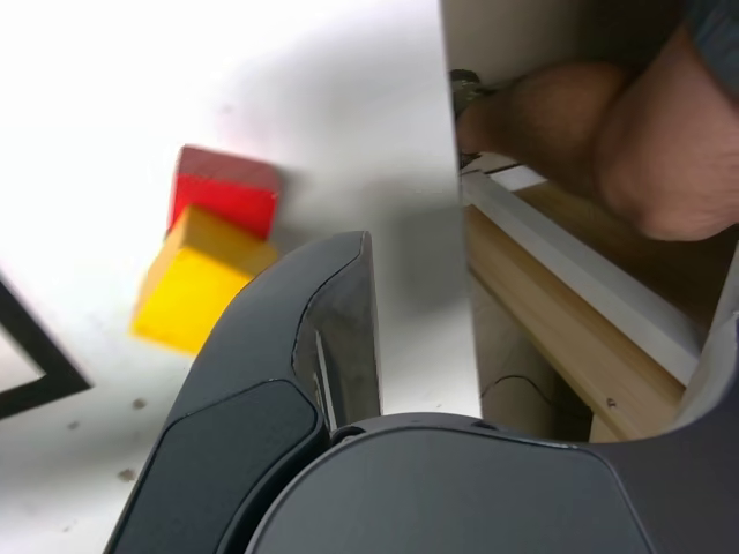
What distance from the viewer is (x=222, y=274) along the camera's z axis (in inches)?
5.87

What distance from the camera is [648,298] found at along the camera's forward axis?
63.8cm

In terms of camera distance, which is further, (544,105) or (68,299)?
(544,105)

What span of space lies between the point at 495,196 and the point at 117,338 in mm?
875

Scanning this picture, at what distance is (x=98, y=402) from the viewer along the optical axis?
261 mm

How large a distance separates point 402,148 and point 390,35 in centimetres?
5.2

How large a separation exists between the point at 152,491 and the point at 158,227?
181mm

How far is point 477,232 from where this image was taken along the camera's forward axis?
3.257 feet

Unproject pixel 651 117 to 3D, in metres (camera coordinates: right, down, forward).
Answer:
(0.194, -0.109, 0.303)

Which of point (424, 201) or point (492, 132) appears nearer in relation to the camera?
point (424, 201)

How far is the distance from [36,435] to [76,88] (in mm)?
203

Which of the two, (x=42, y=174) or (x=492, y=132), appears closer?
(x=42, y=174)

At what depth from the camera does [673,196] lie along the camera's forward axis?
1.013ft

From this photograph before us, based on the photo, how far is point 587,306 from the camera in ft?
2.371

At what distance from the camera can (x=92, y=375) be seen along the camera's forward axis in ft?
0.823

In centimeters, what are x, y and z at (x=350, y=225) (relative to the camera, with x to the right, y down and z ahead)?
(-0.8, -2.8, 24.5)

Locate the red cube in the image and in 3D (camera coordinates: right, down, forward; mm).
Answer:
(223, 194), at (-56, -33, 178)

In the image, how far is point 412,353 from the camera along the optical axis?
1.008 feet
